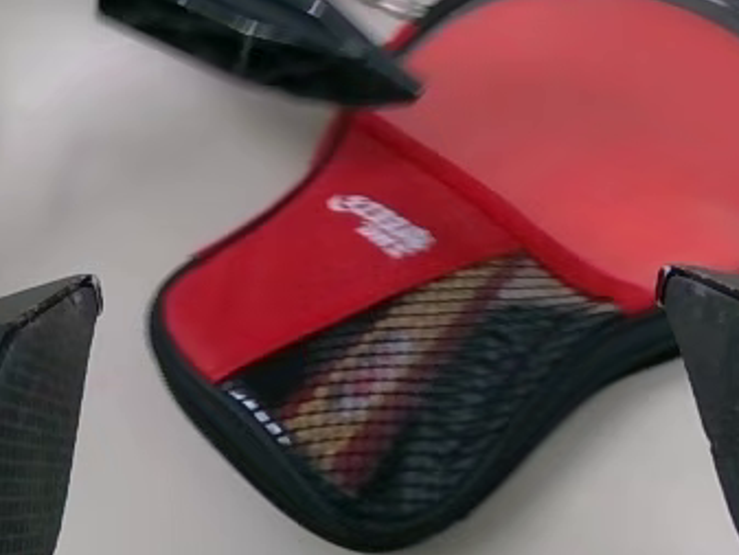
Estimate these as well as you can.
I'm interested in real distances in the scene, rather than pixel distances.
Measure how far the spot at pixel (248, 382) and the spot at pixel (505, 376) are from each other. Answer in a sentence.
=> My estimate is 7.0cm.
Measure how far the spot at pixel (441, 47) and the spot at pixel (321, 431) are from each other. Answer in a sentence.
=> My estimate is 15.1cm.
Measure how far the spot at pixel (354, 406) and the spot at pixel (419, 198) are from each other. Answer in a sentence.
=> My estimate is 7.3cm.
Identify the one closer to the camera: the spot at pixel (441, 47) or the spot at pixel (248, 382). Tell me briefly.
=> Going with the spot at pixel (248, 382).
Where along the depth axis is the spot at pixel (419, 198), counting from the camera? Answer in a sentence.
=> I'd say 27.4cm.
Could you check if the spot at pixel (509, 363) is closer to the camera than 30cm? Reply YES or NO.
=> YES.
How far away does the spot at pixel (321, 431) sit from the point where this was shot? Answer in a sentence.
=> That's 23.3cm.
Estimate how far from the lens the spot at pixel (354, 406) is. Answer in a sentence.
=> Its depth is about 23.6cm.
